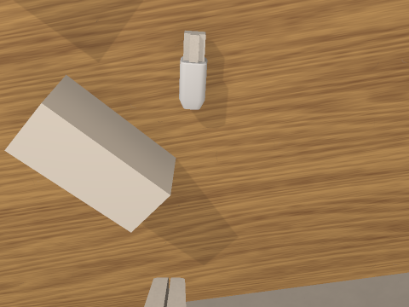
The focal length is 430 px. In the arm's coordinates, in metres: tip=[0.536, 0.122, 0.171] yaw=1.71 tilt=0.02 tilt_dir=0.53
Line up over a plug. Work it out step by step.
Plug: at (192, 71)
Going straight down, the gripper lands at: (191, 87)
Error right in the picture: about 0.000 m
Error up in the picture: about 0.010 m
Picture right, in the arm's axes = (cos(yaw), sin(yaw)) = (cos(1.71), sin(1.71)) = (-0.139, 0.990)
Picture up, in the arm's axes = (-sin(yaw), cos(yaw)) = (-0.990, -0.139)
Move = error right * picture right + error up * picture up = 0.000 * (-0.139, 0.990) + 0.010 * (-0.990, -0.139) = (-0.010, -0.001) m
New position = tip + move = (0.536, 0.122) + (-0.010, -0.001) = (0.526, 0.121) m
Length of the move = sqrt((-0.010)^2 + (-0.001)^2) = 0.010 m
Lined up before moving (within 0.02 m)? 0.010 < 0.02, so yes
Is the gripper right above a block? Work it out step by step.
Block: at (95, 155)
Going straight down, the gripper lands at: (191, 87)
Error right in the picture: about -0.050 m
Error up in the picture: about -0.028 m
Picture right, in the arm's axes = (cos(yaw), sin(yaw)) = (cos(1.71), sin(1.71)) = (-0.139, 0.990)
Picture up, in the arm's axes = (-sin(yaw), cos(yaw)) = (-0.990, -0.139)
Move = error right * picture right + error up * picture up = -0.050 * (-0.139, 0.990) + (-0.028) * (-0.990, -0.139) = (0.035, -0.046) m
New position = tip + move = (0.536, 0.122) + (0.035, -0.046) = (0.571, 0.076) m
Length of the move = sqrt(0.035^2 + (-0.046)^2) = 0.058 m
Lined up (within 0.02 m)? 0.058 >= 0.02, so no
